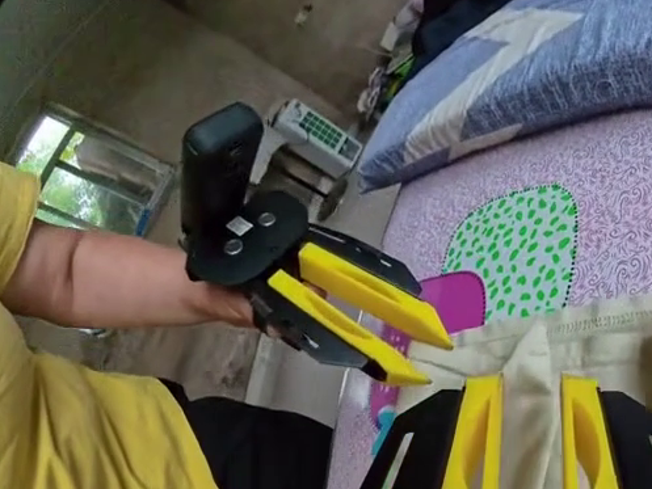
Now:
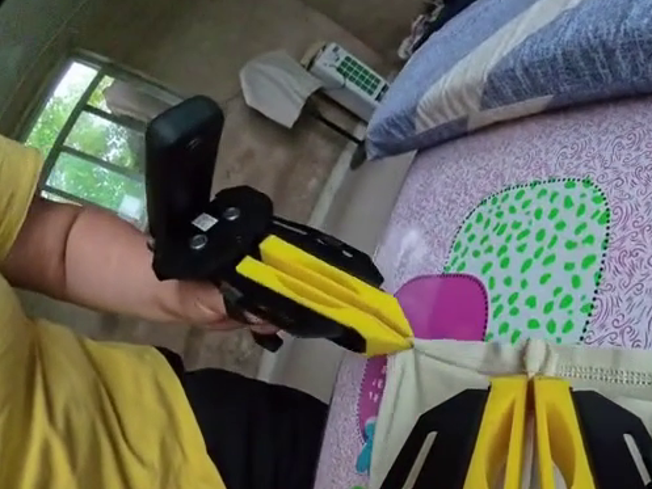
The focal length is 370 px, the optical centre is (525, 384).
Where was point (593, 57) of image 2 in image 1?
[552, 89]
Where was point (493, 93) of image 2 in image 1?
[472, 126]
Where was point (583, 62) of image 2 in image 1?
[544, 94]
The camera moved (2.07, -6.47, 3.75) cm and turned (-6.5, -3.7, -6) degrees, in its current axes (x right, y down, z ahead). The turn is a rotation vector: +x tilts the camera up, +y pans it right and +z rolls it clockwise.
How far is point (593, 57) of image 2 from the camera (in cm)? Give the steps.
Same point in image 1: (552, 89)
Lens distortion: too large to triangulate
Estimated depth ≈ 27.2 cm
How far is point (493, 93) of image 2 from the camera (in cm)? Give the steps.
Same point in image 1: (472, 126)
Lens distortion: too large to triangulate
Estimated depth ≈ 35.8 cm
